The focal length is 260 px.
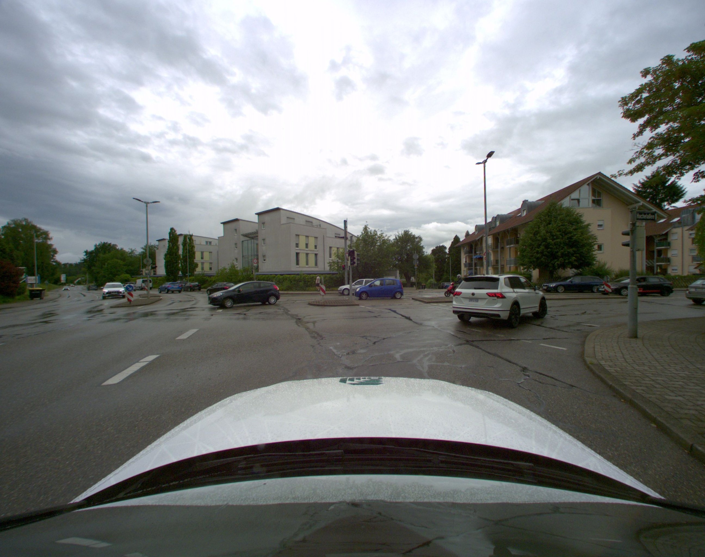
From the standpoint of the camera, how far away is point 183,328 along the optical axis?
8646 mm

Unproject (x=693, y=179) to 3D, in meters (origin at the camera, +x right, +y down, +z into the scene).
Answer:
(11.68, -3.35, 9.17)

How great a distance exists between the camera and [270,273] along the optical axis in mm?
42440

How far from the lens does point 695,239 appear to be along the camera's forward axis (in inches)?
268

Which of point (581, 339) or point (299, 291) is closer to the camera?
point (581, 339)

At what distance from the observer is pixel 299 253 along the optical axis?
4208 cm

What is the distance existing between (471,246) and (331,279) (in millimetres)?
39534

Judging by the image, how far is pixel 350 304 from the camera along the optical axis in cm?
1460

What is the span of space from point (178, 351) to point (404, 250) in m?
45.7

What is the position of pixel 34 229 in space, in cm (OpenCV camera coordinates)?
(-9468, -1369, 7736)

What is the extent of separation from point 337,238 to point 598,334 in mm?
44275

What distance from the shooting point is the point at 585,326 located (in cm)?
828

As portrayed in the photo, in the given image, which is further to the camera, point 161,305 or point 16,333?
point 161,305

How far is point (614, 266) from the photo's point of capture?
31765 mm

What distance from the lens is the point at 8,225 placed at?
243 feet

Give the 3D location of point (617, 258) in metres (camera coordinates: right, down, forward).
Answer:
(31.28, -2.17, 31.70)

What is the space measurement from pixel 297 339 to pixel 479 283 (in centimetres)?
569

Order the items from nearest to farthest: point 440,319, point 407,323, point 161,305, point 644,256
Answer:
1. point 407,323
2. point 440,319
3. point 161,305
4. point 644,256

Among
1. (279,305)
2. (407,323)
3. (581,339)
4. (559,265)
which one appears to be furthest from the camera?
(559,265)

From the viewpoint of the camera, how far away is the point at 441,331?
7732mm

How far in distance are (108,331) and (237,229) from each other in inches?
1769

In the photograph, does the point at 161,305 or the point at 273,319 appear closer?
the point at 273,319

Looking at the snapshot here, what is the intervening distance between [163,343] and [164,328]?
2.96m
